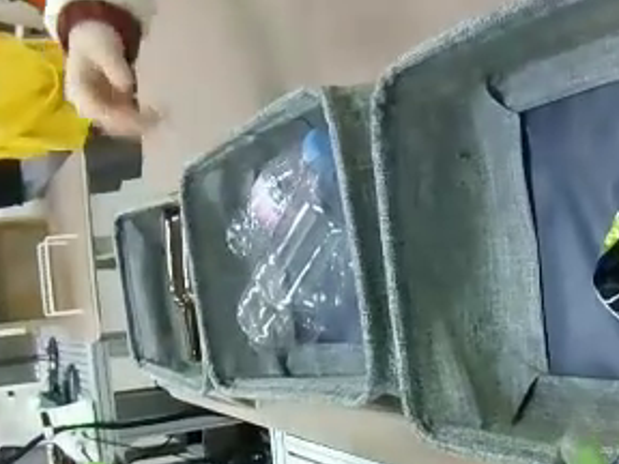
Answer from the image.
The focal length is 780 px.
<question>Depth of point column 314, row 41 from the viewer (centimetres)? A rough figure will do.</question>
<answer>About 70 centimetres</answer>
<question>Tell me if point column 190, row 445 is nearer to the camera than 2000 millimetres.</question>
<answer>No</answer>
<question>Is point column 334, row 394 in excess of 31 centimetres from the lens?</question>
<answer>Yes</answer>
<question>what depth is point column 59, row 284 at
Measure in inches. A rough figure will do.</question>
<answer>About 98 inches</answer>
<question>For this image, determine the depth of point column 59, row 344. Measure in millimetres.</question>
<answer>About 2872 millimetres</answer>
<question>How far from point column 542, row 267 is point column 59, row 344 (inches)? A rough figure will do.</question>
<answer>About 106 inches</answer>
